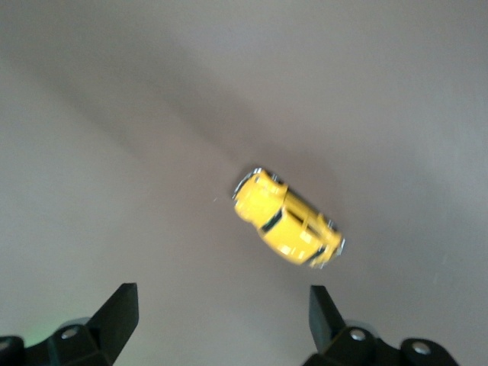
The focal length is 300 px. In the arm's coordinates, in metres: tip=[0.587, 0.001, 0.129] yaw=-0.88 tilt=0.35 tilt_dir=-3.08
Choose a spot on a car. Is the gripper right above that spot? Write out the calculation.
Car: at (289, 216)
Going straight down, the gripper lands at: (257, 207)
Error right in the picture ≈ 0.029 m
Error up in the picture ≈ -0.004 m
Picture right, in the arm's axes = (cos(yaw), sin(yaw)) = (cos(-0.88), sin(-0.88)) = (0.637, -0.771)
Picture up, in the arm's axes = (-sin(yaw), cos(yaw)) = (0.771, 0.637)
Move = error right × picture right + error up × picture up = 0.029 × (0.637, -0.771) + (-0.004) × (0.771, 0.637) = (0.015, -0.025) m
Target = tip + move = (0.587, 0.001) + (0.015, -0.025) = (0.602, -0.024) m
Length of the move = √(0.015² + (-0.025)²) = 0.029 m
Lined up (within 0.02 m)? 0.029 ≥ 0.02, so no
